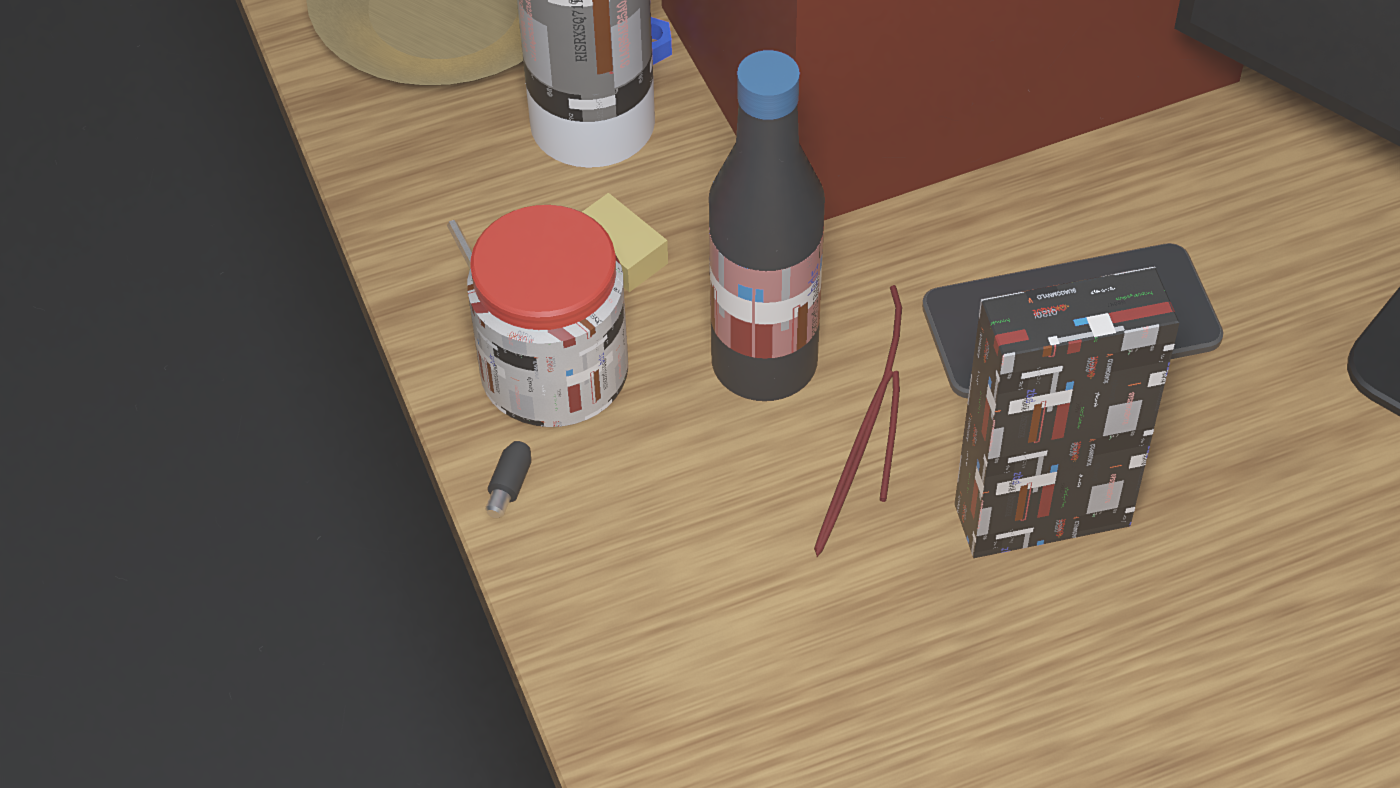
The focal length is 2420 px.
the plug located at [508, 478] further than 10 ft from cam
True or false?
false
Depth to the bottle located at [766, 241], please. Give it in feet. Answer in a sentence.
It's 4 ft away.
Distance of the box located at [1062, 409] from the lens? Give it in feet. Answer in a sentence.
That's 4 ft.
